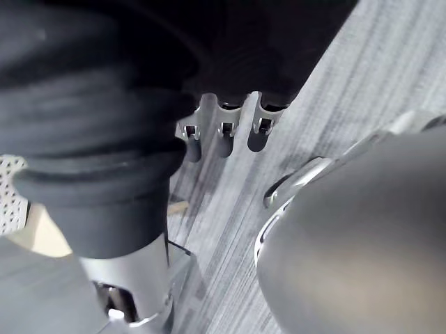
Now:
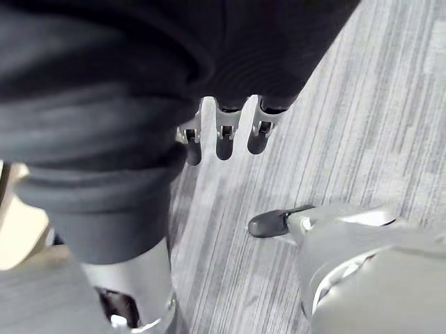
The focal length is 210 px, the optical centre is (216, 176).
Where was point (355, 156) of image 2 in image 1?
hidden
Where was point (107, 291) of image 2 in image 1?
on the gripper
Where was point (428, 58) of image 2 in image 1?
out of view
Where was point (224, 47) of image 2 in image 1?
on the gripper
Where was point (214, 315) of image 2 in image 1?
[235, 281]
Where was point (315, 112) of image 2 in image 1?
[371, 87]
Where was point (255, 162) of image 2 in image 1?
[293, 139]
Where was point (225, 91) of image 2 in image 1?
on the gripper
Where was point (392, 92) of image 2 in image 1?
out of view
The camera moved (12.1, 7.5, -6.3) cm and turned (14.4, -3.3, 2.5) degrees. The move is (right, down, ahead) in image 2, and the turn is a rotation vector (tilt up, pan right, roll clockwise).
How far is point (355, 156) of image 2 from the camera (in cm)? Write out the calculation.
Match in image 1: hidden, so can't triangulate
Estimated depth: about 54.4 cm
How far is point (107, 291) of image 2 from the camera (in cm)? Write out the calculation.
Match in image 1: it moves with the camera, so can't triangulate
Estimated depth: about 6.5 cm
